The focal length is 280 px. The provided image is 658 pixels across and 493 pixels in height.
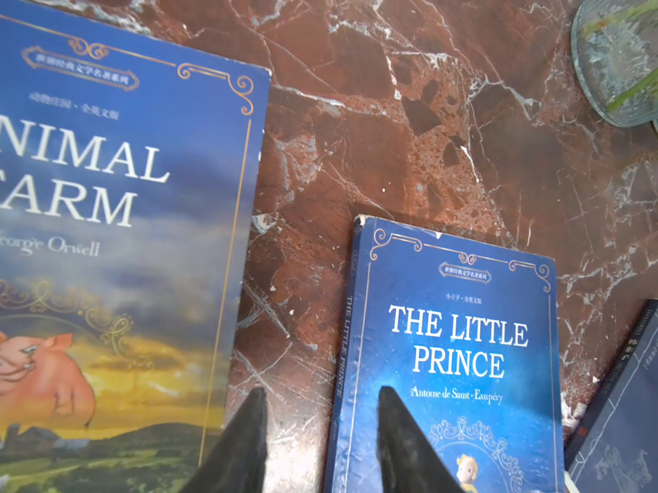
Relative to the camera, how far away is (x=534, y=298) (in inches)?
7.38

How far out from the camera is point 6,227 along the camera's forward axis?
0.097 meters

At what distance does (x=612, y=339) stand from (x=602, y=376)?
3.2 cm

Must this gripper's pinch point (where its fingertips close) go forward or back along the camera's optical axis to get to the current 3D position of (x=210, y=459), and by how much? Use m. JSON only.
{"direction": "back", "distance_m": 0.031}

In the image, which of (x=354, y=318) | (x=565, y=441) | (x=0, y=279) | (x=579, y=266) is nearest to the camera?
(x=0, y=279)

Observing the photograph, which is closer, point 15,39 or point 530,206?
point 15,39

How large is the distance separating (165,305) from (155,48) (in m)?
0.103

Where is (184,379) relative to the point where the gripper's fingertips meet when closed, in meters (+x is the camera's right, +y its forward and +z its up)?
(-0.055, 0.012, 0.001)

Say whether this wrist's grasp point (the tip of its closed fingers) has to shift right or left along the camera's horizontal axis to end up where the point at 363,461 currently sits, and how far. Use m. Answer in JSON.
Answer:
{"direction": "right", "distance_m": 0.020}

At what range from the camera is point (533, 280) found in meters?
0.189

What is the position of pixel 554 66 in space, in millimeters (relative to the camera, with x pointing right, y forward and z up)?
(198, 246, 149)

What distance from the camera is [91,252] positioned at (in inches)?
4.09

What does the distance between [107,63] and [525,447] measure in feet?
0.960

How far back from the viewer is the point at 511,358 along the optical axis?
178mm

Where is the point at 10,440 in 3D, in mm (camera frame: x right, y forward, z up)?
(-110, 93, -63)

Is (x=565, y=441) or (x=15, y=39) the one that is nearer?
(x=15, y=39)

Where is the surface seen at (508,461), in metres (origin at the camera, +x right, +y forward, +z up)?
(0.108, 0.171, -0.122)

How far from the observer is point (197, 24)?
142 millimetres

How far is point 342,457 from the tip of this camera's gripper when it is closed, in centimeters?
6.7

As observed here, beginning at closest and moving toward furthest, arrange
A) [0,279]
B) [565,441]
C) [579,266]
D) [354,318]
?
1. [0,279]
2. [354,318]
3. [565,441]
4. [579,266]

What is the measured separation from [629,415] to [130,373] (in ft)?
1.158

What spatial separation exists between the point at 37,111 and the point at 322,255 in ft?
0.433

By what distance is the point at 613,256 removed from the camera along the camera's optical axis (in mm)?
255

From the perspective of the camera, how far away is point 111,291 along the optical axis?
105mm

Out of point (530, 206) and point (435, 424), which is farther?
point (530, 206)

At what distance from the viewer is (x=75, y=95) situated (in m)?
0.107

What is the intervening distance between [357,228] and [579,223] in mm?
217
